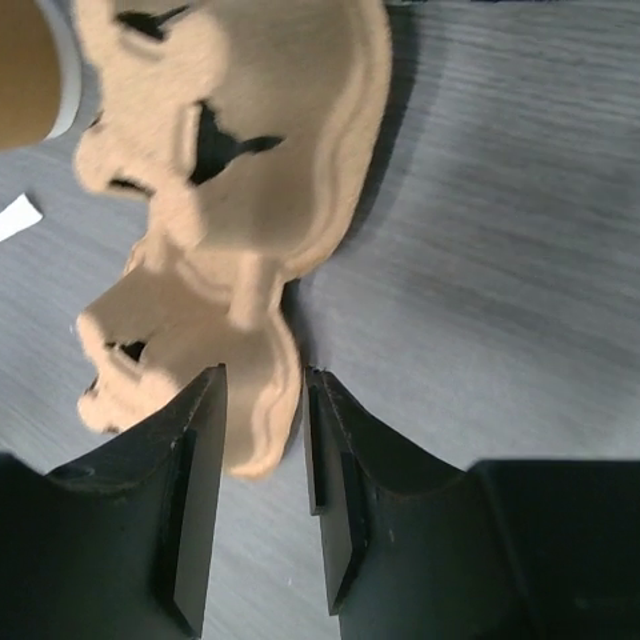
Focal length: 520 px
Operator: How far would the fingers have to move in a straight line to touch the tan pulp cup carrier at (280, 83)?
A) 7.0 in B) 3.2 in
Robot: B
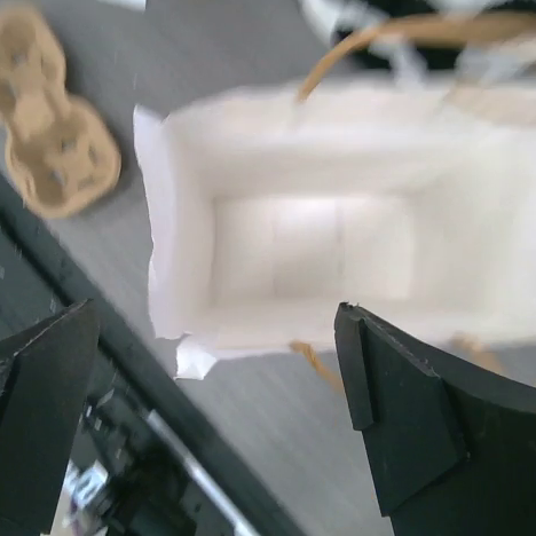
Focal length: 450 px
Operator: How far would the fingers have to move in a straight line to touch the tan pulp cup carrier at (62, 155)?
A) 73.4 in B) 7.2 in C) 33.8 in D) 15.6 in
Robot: D
